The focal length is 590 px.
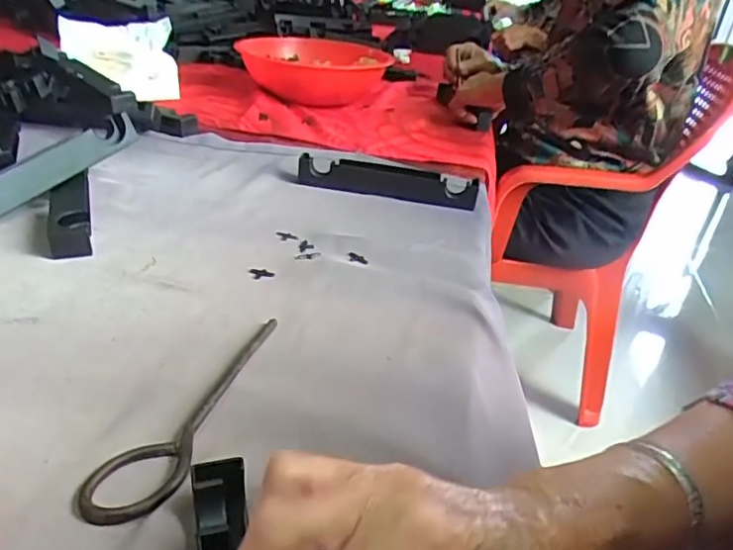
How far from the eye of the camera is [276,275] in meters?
0.48

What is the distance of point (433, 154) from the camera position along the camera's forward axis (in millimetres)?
792

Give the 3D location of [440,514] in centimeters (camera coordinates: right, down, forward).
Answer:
(2.6, 8.3, 20.4)

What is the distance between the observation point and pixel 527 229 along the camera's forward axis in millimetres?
946

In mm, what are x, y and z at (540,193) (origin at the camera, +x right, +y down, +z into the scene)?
(268, -126, 907)

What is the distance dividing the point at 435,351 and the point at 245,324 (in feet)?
0.46

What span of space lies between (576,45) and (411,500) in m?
0.65

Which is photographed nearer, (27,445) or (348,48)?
(27,445)

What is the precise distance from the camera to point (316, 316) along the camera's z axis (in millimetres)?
437

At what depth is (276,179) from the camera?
0.65 metres

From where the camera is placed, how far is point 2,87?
658mm

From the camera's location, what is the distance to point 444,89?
41.75 inches

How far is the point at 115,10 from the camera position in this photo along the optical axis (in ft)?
3.87

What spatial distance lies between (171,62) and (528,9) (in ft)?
5.76

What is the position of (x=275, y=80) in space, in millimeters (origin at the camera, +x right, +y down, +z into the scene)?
(-134, -288, 870)

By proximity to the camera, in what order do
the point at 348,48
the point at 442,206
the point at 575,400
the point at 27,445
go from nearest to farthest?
the point at 27,445 < the point at 442,206 < the point at 348,48 < the point at 575,400

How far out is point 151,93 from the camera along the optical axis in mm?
859

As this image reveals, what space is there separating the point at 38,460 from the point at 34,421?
0.103 feet

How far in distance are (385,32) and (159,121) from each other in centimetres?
120.8

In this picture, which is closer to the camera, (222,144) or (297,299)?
(297,299)

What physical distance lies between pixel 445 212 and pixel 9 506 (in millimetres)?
478

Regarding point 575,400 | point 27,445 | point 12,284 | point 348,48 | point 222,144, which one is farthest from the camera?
point 575,400

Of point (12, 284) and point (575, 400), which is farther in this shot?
point (575, 400)
